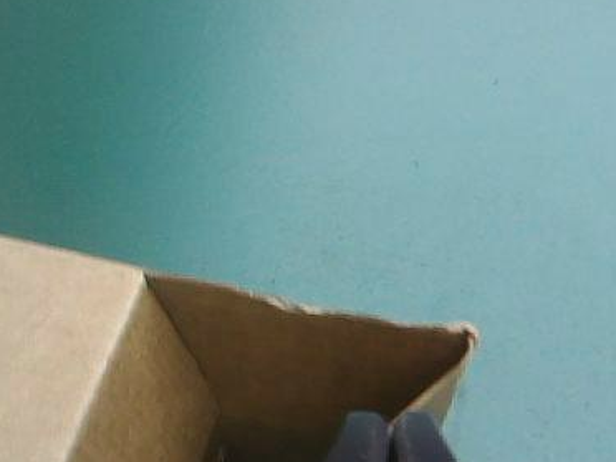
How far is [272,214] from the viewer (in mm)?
476

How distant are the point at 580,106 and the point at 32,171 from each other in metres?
0.34

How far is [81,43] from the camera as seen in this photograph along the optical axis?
0.54m

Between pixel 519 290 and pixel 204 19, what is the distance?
0.894 ft

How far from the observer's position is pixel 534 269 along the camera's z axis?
0.46 metres

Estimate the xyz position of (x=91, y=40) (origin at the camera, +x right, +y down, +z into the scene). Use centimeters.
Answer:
(-13.6, -12.0, 54.0)

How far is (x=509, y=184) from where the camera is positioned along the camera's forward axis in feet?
1.61

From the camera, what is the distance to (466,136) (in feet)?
1.67

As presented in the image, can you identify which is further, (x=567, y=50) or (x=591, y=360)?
(x=567, y=50)

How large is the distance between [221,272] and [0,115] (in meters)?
0.17

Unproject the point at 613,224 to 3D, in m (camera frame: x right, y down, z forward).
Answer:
(0.183, -0.004, 0.479)

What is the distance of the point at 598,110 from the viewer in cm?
52.3

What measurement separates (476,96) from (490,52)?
41mm

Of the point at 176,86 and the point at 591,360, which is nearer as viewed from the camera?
the point at 591,360

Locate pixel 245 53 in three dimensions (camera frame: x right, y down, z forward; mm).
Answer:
(-39, -114, 537)

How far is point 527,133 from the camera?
0.51m

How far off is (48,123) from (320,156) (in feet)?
0.53

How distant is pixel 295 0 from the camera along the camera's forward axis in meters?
0.56

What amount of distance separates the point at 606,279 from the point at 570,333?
1.72 inches

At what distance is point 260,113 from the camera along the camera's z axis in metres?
0.51
